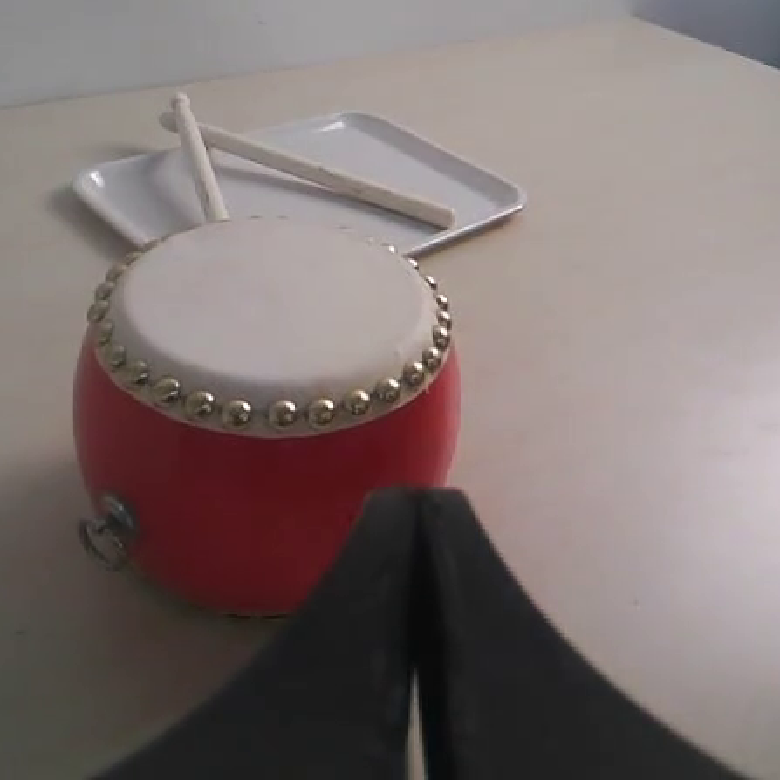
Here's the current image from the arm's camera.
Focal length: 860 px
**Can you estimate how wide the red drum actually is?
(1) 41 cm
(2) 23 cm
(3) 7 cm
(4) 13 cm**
(4) 13 cm

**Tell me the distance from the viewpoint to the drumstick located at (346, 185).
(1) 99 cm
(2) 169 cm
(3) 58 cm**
(3) 58 cm

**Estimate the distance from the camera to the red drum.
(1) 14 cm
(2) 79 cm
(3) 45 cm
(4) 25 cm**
(4) 25 cm

